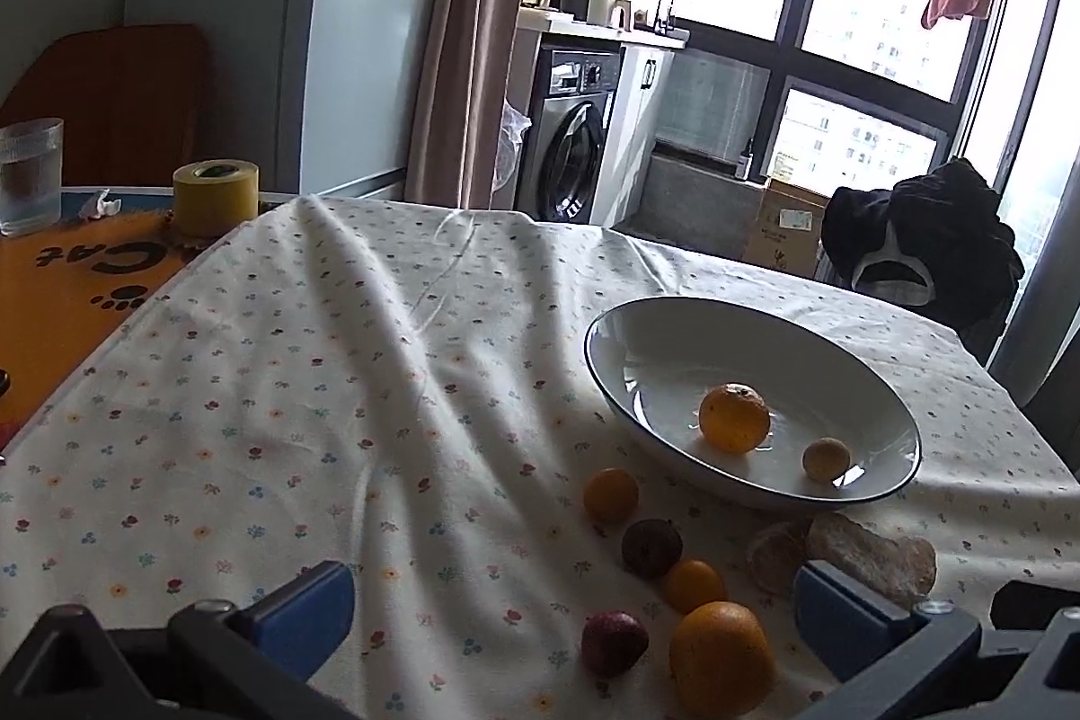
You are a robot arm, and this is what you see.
To be horizontally centred in the photo, the small orange fruit at (736, 422) would need to move left.
Going from the small orange fruit at (736, 422) to the bowl at (651, 353) in camera left/right, up/down and forward/back terms: 38 millimetres to the left, 41 millimetres up and 65 millimetres forward.
